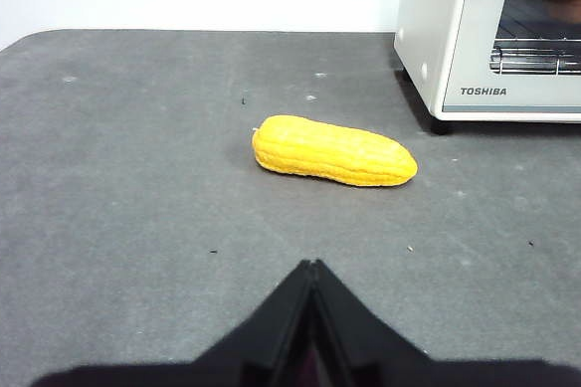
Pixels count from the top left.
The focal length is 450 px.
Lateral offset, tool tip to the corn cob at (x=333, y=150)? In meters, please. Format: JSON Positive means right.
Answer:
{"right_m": 0.017}
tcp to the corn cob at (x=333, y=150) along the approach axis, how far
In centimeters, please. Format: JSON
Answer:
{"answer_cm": 23.4}
